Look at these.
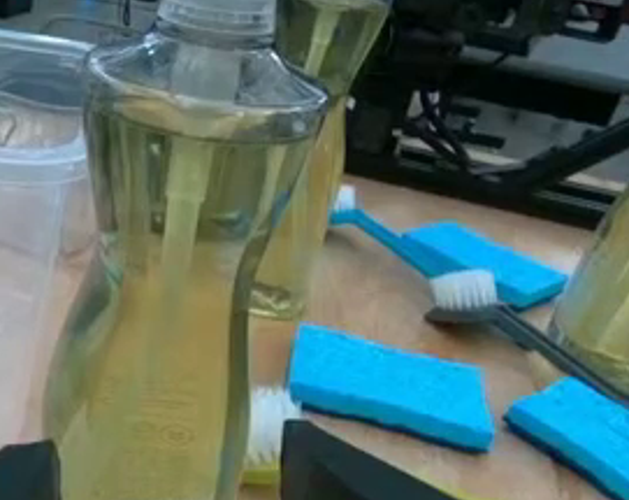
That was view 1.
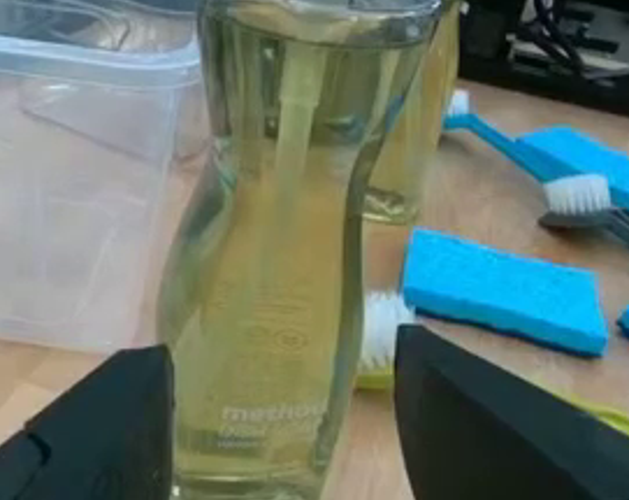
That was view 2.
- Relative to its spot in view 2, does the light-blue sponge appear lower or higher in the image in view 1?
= lower
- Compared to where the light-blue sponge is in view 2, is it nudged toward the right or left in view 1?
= left
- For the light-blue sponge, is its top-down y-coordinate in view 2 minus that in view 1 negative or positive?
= negative
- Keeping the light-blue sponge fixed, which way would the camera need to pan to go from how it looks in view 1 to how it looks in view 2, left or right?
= left
